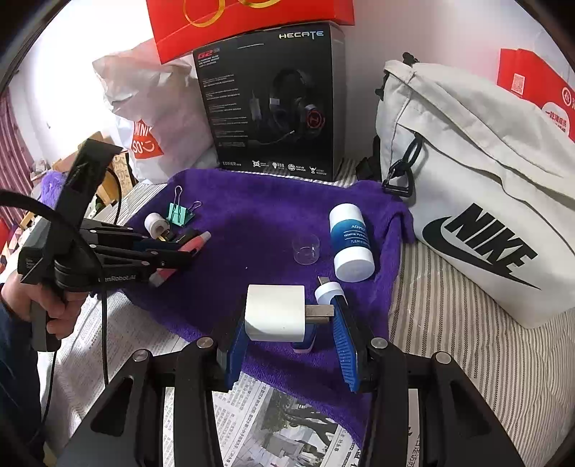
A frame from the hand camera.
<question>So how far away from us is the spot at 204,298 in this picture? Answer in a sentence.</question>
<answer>The depth of the spot at 204,298 is 0.20 metres.</answer>
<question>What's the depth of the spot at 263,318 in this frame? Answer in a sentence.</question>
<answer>The camera sees the spot at 263,318 at a depth of 0.10 metres.</answer>
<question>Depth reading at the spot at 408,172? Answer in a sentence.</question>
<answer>The distance between the lens and the spot at 408,172 is 0.18 metres.</answer>
